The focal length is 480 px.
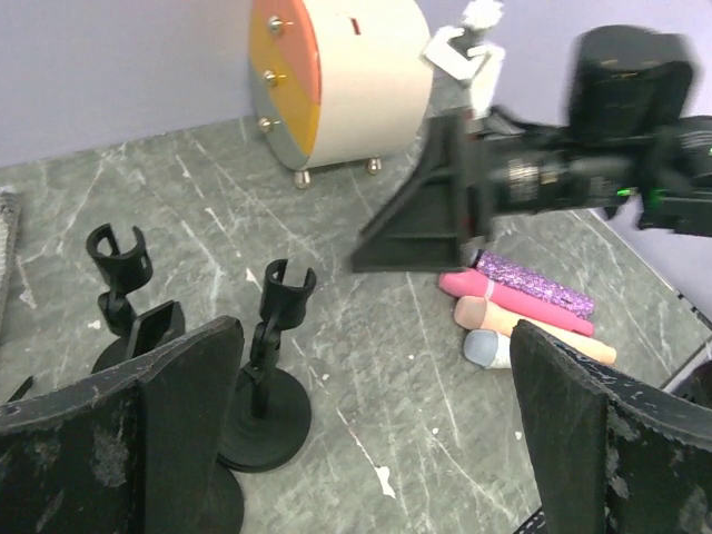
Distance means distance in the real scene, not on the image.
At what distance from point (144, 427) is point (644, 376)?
735mm

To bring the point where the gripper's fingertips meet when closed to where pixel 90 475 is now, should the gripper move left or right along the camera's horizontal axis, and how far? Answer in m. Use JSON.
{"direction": "left", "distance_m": 0.048}

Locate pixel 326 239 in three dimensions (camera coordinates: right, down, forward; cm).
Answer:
(-4.0, -3.8, 68.4)

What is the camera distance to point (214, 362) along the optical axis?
5.13 inches

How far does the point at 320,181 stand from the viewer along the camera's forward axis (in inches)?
29.45

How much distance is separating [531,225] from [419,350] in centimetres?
33.3

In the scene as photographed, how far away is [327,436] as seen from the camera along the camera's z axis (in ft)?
1.726

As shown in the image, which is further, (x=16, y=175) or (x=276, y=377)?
(x=16, y=175)

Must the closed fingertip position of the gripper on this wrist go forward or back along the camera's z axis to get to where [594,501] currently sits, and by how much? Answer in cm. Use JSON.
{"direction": "back", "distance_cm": 6.7}

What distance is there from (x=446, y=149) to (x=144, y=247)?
0.820 feet

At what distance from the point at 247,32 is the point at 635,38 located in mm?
564

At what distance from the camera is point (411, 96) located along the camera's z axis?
63.3 cm

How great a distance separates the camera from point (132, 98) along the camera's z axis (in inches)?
26.62

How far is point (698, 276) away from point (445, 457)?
586 mm

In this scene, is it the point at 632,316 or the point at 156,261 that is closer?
the point at 156,261

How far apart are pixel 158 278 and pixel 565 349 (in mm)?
565

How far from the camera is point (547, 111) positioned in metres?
0.912

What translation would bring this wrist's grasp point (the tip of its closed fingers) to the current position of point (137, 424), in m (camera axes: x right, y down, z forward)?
(-0.047, 0.011, -0.056)

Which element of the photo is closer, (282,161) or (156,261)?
(156,261)

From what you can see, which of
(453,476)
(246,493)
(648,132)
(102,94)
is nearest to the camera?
(648,132)

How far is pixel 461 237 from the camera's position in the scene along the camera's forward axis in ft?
0.967

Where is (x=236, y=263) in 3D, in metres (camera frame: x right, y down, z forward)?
(-0.152, -0.005, 0.633)

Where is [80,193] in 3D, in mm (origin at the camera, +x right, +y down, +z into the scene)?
(-354, -96, 646)

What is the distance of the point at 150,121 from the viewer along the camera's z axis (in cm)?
71.9

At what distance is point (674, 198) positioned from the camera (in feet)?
0.958

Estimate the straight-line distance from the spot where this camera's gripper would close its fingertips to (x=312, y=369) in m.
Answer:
0.434

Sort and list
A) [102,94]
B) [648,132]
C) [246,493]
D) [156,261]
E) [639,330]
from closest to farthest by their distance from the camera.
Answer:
[648,132] < [246,493] < [156,261] < [102,94] < [639,330]
